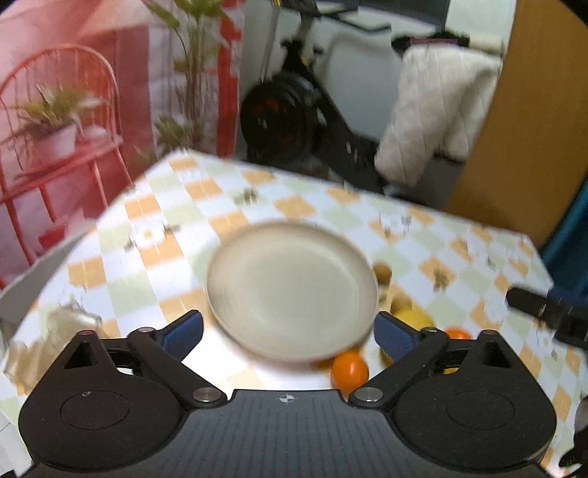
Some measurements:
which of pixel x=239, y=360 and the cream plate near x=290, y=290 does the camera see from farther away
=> the cream plate near x=290, y=290
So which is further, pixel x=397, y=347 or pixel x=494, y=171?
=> pixel x=494, y=171
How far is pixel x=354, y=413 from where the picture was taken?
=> around 55 mm
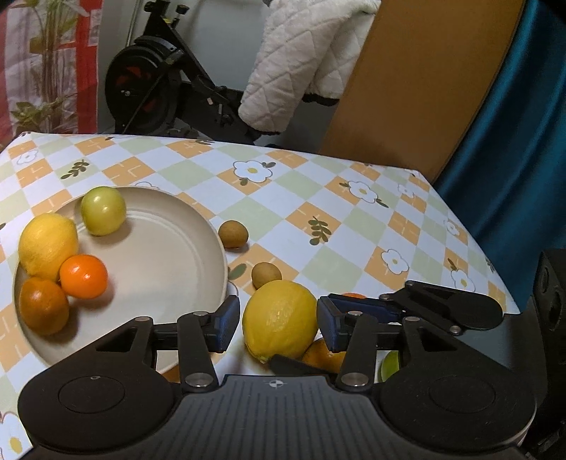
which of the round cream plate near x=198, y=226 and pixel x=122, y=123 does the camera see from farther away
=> pixel x=122, y=123
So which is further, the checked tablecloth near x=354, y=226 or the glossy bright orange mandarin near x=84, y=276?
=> the checked tablecloth
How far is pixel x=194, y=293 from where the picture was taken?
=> around 206 mm
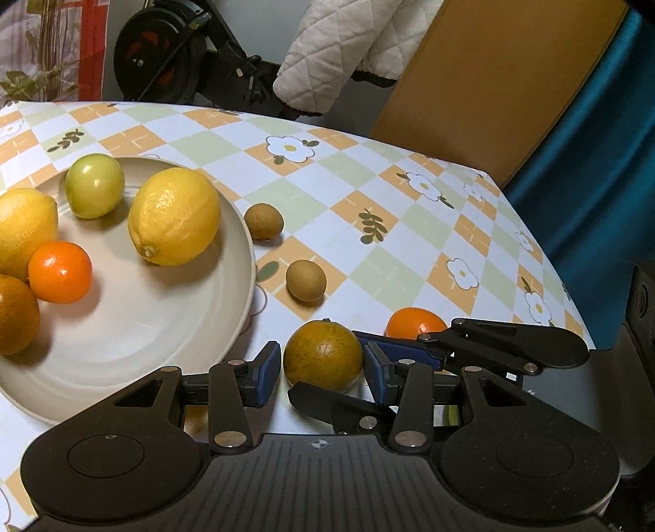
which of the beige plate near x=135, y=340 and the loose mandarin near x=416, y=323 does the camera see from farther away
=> the loose mandarin
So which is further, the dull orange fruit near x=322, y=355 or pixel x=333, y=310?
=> pixel x=333, y=310
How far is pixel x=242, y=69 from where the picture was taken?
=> around 634 mm
